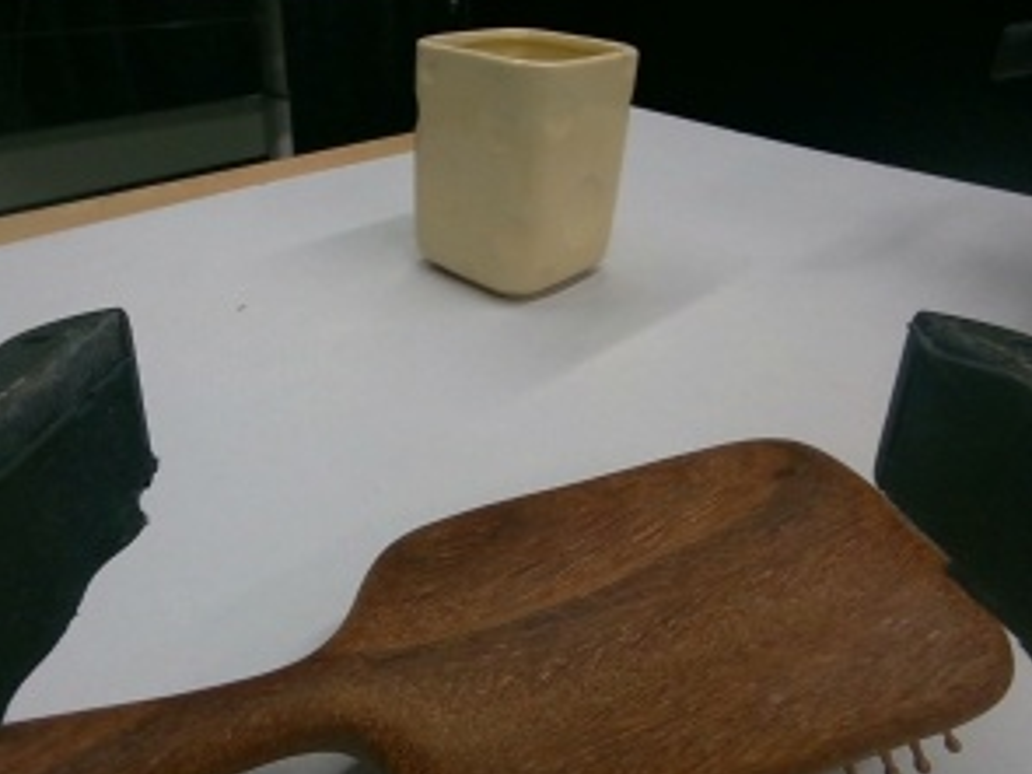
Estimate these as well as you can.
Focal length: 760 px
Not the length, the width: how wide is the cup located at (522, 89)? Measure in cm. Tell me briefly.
roughly 9.9 cm
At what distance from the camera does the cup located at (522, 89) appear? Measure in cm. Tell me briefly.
31.6 cm, roughly.
